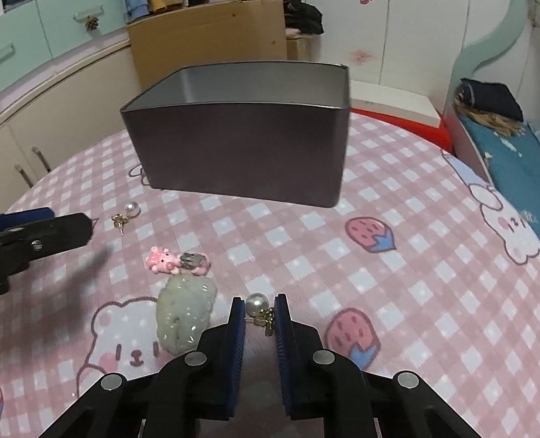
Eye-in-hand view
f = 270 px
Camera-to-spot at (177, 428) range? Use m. 0.046 meters
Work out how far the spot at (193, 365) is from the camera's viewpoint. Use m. 0.070 meters
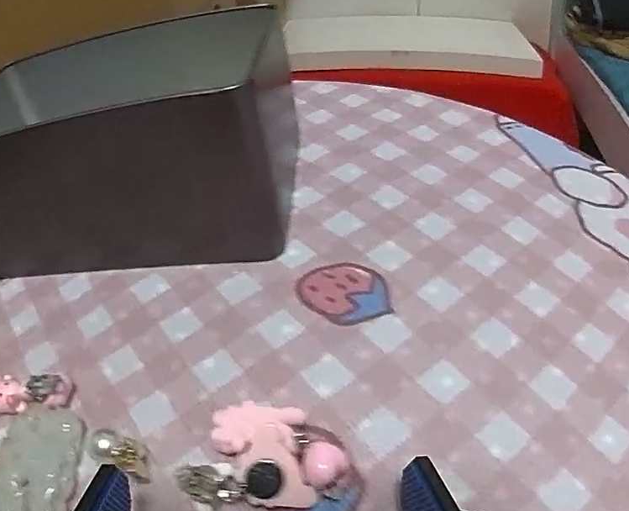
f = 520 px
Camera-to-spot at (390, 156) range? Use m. 0.231 meters
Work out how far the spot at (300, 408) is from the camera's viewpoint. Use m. 0.142 meters
